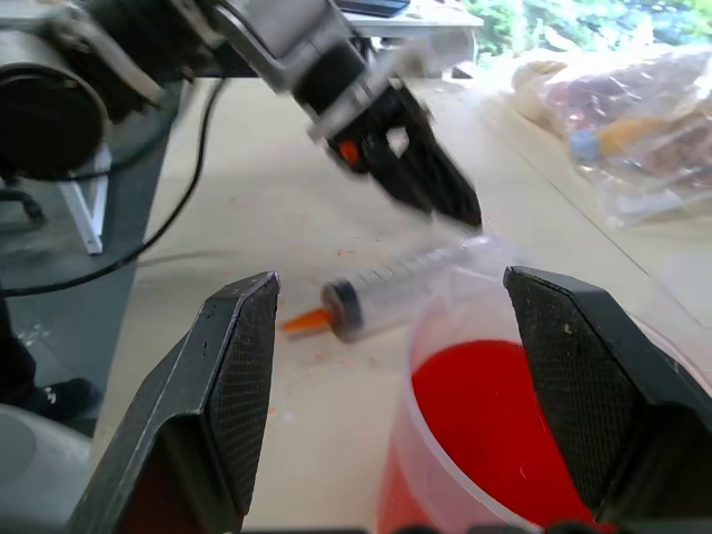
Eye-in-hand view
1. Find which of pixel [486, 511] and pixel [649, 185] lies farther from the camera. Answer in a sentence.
I'd go with pixel [649, 185].
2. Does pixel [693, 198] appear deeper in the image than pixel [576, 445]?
yes
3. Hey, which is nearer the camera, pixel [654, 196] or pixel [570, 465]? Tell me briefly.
Pixel [570, 465].
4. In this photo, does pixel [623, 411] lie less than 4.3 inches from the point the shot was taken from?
yes
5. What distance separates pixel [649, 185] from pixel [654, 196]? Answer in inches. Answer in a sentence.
It's about 0.6 inches.
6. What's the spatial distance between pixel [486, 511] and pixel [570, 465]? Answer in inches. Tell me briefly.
roughly 1.9 inches
